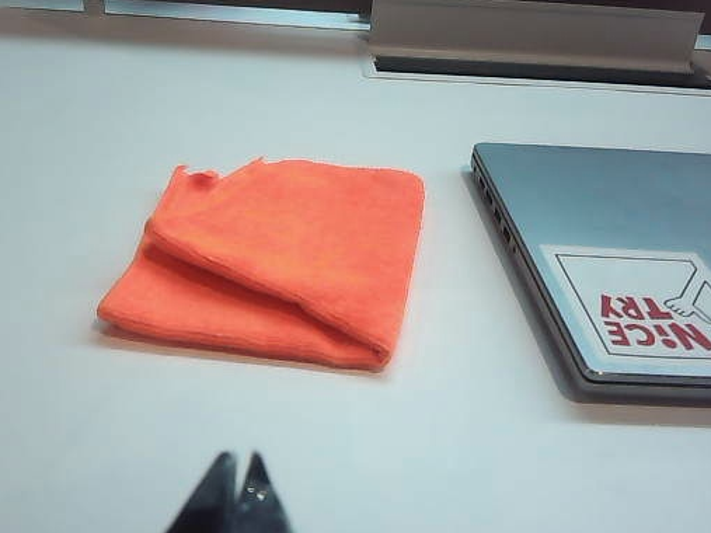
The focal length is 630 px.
Query: Where does the sticker near (649, 306) sit, left or right, with respect to the gripper?
Result: right
Query: find the forward offset of the sticker near (649, 306) from the fingertips along the gripper's pointing direction
Answer in metres.
Result: 0.199m
